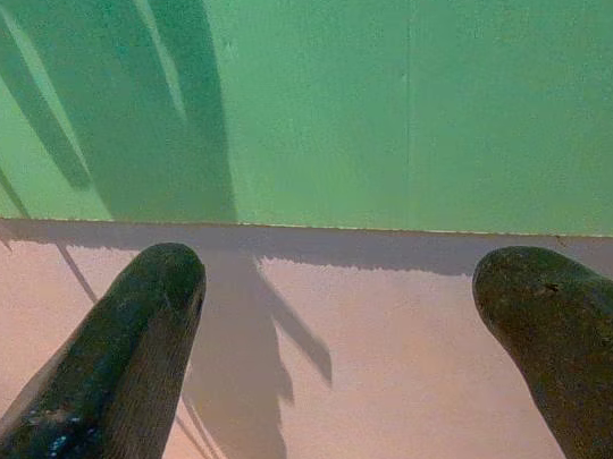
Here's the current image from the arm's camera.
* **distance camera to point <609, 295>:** 7.2 cm
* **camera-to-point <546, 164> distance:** 19.1 cm
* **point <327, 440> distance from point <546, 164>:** 32.9 cm
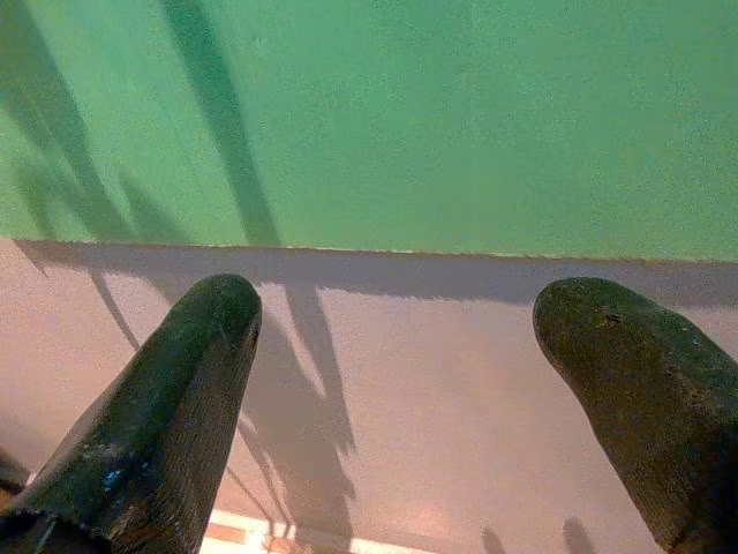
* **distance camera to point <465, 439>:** 37.6 cm
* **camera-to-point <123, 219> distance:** 29.6 cm
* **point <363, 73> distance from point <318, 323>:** 18.2 cm
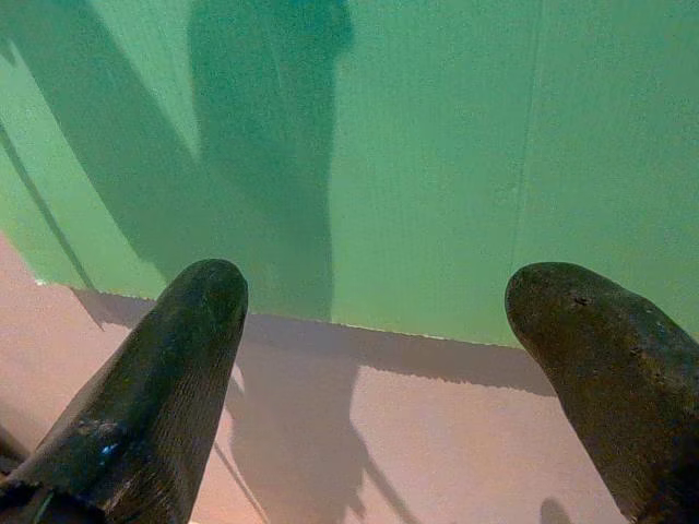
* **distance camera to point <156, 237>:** 21.0 cm
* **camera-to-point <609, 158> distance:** 12.3 cm
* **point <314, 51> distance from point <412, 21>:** 3.1 cm
